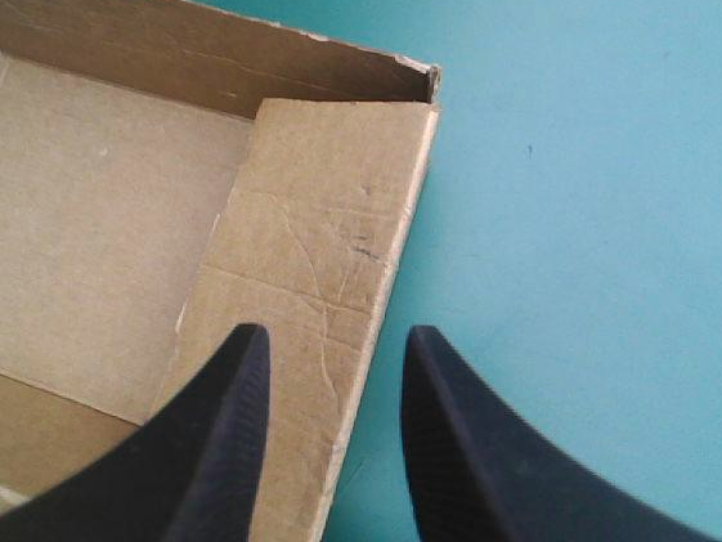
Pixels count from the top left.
[request] Should the end effector go left or right so it's aligned with the brown box at pixel column 173, row 169?
[reply] left
[request] How far forward along the approach axis does the brown box at pixel column 173, row 169 sit relative to the gripper's fingertips (mm)?
[reply] ~241 millimetres
